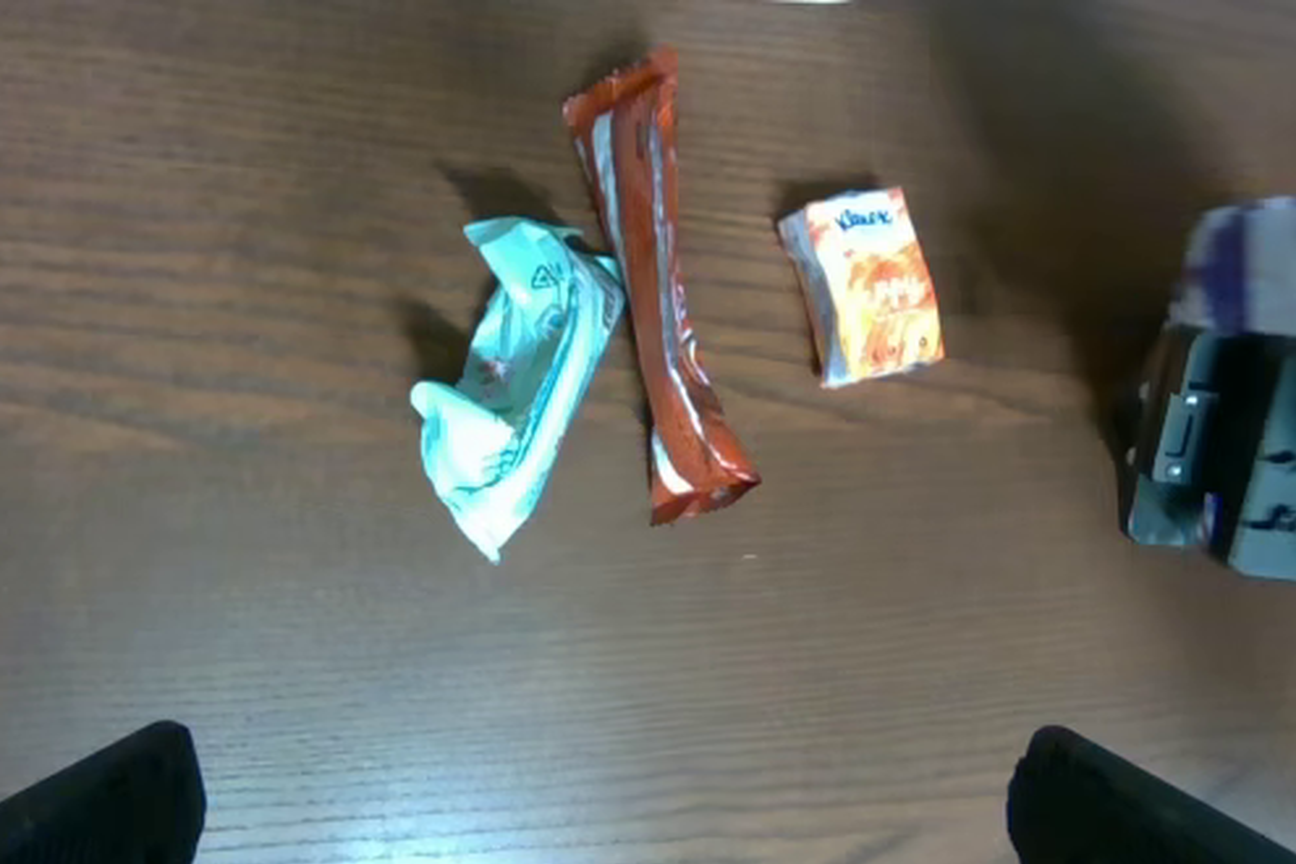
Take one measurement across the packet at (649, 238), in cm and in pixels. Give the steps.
Physical size ≈ 17.0 cm
Opposite edges: (616, 73), (704, 512)
Apparent size = √((704 − 616)² + (512 − 73)²) = 448 px
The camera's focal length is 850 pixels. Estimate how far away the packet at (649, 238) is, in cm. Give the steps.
Distance = focal length × physical size / apparent size = 850 × 17.0 / 448 = 32.3 cm
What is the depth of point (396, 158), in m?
0.322
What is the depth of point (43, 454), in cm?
28.9
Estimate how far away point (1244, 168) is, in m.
0.436
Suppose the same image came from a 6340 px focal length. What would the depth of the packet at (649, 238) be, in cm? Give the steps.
Distance = focal length × physical size / apparent size = 6340 × 17.0 / 448 = 240.6 cm
